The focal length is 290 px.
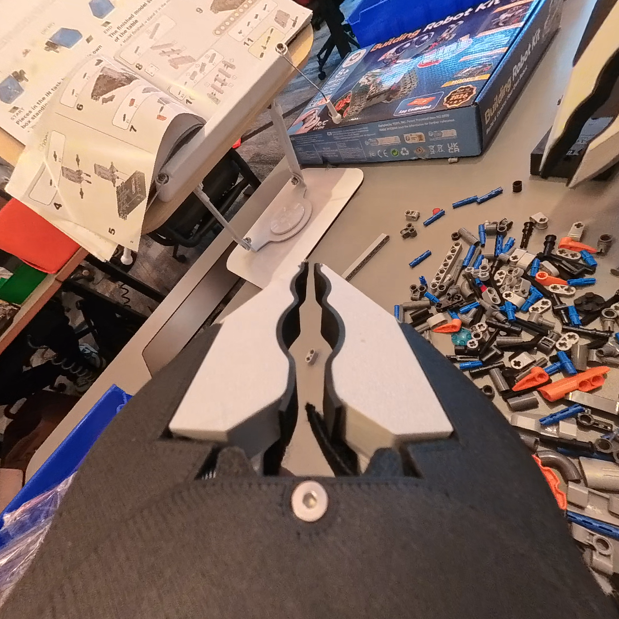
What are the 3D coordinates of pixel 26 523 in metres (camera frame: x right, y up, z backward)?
(-0.256, -0.193, -0.276)

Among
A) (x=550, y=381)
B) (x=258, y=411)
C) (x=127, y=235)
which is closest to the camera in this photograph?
(x=258, y=411)

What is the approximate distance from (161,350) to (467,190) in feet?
1.564

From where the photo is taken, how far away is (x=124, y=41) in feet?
0.994

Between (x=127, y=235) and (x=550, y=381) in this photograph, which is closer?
(x=550, y=381)

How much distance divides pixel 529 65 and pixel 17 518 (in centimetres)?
70.1

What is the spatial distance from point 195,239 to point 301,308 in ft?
3.671

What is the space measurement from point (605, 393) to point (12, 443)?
2.500 metres

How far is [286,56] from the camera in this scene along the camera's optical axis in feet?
1.013

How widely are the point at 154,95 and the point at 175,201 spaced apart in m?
0.093

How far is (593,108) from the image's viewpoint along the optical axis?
182 mm

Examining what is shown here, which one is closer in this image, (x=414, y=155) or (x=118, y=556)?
(x=118, y=556)

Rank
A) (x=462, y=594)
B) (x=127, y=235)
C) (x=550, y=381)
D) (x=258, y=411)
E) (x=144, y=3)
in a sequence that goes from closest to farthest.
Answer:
(x=462, y=594) < (x=258, y=411) < (x=550, y=381) < (x=127, y=235) < (x=144, y=3)

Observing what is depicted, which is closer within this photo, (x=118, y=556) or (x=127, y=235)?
(x=118, y=556)

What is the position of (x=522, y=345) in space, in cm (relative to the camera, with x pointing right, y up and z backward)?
(15.2, -2.5, -20.7)

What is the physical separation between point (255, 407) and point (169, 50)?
1.318 ft

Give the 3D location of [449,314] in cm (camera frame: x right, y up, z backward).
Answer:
(12.1, -0.4, -25.0)

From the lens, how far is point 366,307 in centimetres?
10.3

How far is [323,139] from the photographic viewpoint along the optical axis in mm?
440

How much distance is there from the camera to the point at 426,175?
1.143 feet

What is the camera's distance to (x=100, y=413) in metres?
0.292

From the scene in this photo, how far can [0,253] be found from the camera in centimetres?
168.3

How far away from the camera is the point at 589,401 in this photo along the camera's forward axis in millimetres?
176
